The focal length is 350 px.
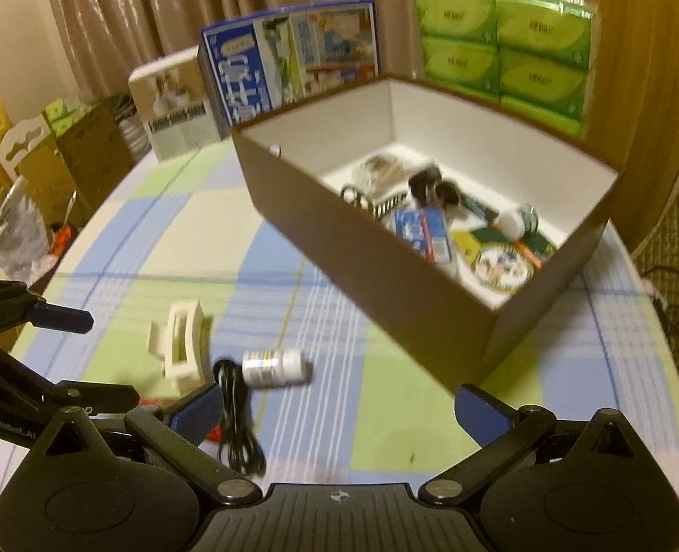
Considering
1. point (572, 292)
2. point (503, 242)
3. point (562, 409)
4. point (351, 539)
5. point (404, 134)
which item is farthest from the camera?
point (404, 134)

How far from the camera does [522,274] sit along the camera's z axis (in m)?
0.320

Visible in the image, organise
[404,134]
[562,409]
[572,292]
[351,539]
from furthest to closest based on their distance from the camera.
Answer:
1. [404,134]
2. [572,292]
3. [562,409]
4. [351,539]

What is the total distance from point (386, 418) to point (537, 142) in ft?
1.043

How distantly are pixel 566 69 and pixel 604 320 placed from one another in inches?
12.77

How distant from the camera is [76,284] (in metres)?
0.408

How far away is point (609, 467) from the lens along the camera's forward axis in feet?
0.162

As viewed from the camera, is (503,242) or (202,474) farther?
(503,242)

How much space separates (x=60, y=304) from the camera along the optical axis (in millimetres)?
386

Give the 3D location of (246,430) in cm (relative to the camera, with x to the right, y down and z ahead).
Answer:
(-7.1, 11.6, 24.5)

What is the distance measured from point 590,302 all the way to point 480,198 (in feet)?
0.611

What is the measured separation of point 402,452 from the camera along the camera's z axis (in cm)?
22.9

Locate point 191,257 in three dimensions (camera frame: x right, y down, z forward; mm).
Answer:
(-180, -25, 406)

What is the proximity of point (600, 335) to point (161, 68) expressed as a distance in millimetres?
726

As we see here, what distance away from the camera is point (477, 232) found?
14.32 inches

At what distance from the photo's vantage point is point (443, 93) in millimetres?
393

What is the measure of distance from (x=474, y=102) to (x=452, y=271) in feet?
0.709

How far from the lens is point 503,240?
1.156ft

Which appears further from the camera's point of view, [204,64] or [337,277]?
[204,64]

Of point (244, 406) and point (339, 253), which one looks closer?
point (244, 406)

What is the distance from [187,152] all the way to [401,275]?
0.565m

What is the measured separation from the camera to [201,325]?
32.9 centimetres

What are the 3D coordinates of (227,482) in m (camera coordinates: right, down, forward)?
(-0.021, 0.039, 0.056)
